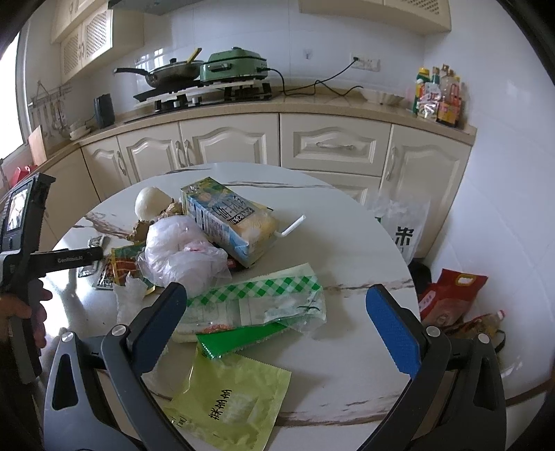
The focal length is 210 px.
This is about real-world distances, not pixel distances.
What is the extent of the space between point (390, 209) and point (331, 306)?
72.1 cm

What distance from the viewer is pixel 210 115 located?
2.295 feet

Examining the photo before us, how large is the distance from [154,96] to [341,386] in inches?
47.41

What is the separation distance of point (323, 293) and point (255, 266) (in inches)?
3.00

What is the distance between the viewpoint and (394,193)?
784 mm

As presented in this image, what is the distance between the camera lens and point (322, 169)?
2.557 feet

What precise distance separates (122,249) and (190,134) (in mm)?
668

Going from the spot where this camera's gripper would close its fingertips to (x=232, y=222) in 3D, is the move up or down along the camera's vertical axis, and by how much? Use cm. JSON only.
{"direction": "up", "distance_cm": 3.6}

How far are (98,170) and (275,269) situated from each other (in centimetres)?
130.7

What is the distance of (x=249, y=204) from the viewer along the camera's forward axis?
0.237 m

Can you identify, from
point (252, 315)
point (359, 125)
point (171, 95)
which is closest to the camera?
point (252, 315)

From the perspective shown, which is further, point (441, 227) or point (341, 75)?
point (341, 75)

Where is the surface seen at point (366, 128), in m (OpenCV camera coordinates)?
(0.318, -0.329, 0.653)

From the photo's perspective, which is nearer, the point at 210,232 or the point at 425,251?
the point at 210,232

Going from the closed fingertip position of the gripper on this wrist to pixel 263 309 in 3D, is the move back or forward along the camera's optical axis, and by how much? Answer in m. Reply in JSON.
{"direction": "forward", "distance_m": 0.037}

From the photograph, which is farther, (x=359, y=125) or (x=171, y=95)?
(x=171, y=95)

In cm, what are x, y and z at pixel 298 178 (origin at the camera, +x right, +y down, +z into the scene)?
(4.1, -7.8, 37.4)

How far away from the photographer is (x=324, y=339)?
0.156 metres

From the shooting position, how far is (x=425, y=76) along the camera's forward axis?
0.606 m

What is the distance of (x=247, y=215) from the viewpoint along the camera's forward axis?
0.224 m

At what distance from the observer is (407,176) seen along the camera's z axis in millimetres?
728

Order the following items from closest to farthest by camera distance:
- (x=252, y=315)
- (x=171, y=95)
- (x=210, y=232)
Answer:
(x=252, y=315) → (x=210, y=232) → (x=171, y=95)

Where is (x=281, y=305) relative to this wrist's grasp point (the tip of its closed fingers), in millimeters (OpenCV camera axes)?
(4, 33, 42)

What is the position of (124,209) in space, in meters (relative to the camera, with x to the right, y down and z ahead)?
(-0.273, -0.024, 0.319)

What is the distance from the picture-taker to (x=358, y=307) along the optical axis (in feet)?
0.582

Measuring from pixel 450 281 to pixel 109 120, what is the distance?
196.9 centimetres

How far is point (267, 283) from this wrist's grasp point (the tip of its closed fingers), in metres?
0.057
